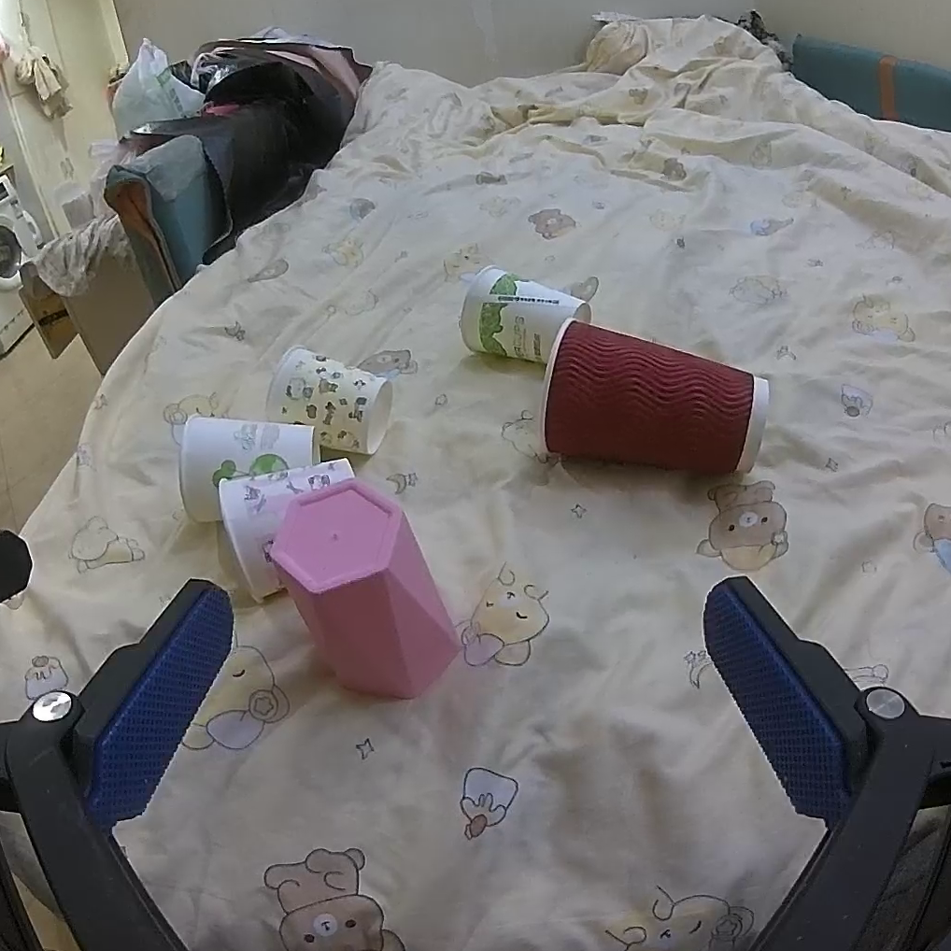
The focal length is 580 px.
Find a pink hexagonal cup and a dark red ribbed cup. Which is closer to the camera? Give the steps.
Pink hexagonal cup: at (347, 556), depth ~ 20.0 cm
Dark red ribbed cup: at (628, 400), depth ~ 31.6 cm
Comparison: 20.0 < 31.6
Closer: pink hexagonal cup
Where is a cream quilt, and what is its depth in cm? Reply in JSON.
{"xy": [575, 809], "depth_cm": 19.0}
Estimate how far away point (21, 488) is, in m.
1.31
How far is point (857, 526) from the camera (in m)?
0.26
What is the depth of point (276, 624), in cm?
27.1
